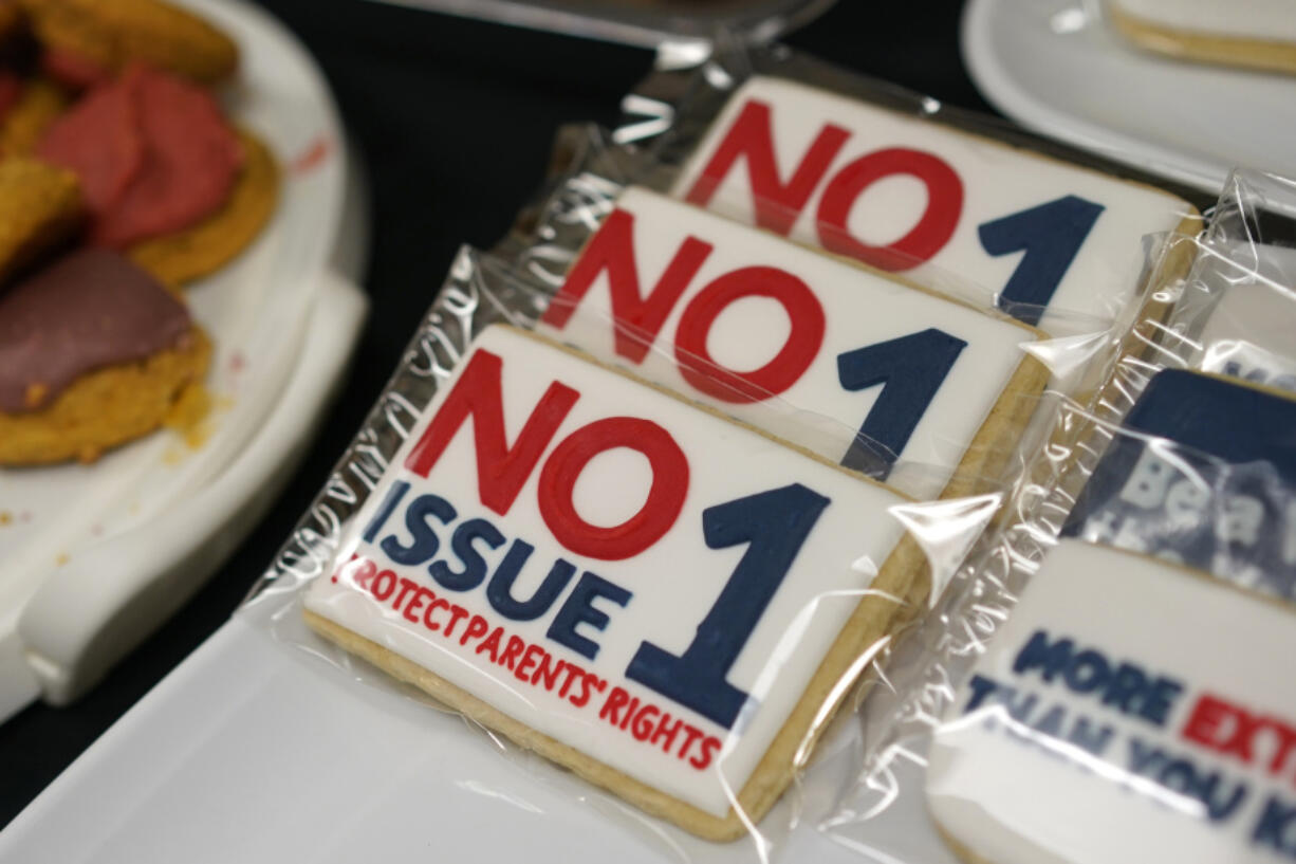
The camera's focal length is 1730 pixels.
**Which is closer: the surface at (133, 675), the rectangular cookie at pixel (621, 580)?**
The rectangular cookie at pixel (621, 580)

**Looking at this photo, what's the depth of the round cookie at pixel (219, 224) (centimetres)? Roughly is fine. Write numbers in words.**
Forty centimetres

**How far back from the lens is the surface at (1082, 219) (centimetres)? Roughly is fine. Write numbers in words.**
Thirty centimetres

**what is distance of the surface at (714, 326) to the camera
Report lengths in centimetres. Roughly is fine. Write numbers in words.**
Thirty-one centimetres

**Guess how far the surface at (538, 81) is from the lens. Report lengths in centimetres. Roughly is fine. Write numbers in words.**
Forty-four centimetres

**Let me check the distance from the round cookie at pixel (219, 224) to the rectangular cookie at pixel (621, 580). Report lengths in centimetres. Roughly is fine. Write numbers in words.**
Sixteen centimetres

